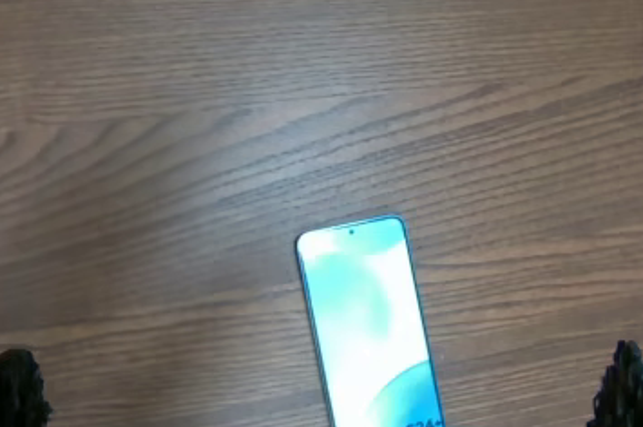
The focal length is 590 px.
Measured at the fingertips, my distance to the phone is 0.31 meters.
